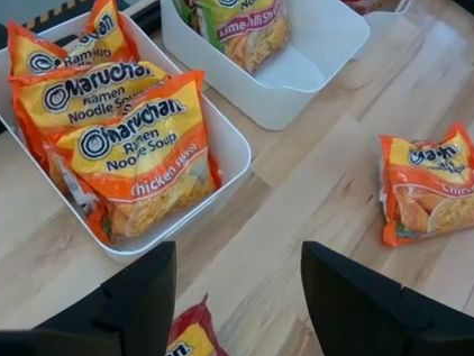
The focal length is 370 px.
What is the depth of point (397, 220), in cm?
36.8
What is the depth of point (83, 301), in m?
0.069
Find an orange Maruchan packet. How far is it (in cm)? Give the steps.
Position in the image: (438, 198)
Edges: (422, 142), (444, 231)
Apparent size = √((444 − 422)² + (231 − 142)²) = 92 px
Physical size ≈ 9.7 cm
Distance = focal length × physical size / apparent size = 370 × 9.7 / 92 = 39.0 cm
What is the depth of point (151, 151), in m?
0.283
